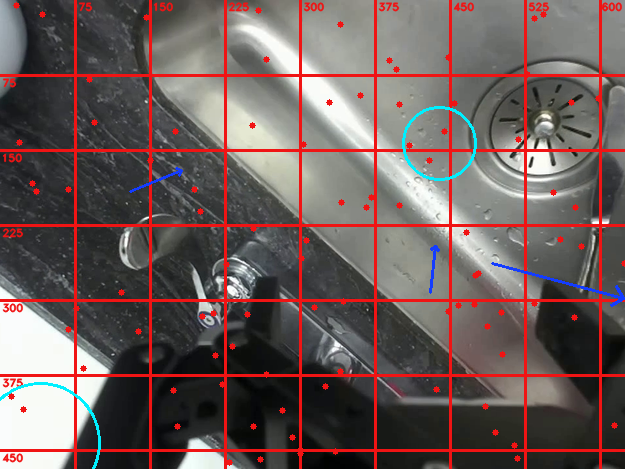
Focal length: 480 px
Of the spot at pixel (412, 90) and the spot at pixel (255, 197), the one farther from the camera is the spot at pixel (412, 90).
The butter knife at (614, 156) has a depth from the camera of 37.1 cm.
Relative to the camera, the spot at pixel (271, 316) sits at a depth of 12.9 cm.
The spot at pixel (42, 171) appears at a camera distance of 38.7 cm.
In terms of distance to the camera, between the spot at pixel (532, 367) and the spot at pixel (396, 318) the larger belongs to the spot at pixel (532, 367).
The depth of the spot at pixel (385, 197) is 42.9 cm.
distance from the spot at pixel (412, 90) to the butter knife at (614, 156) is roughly 16.7 cm
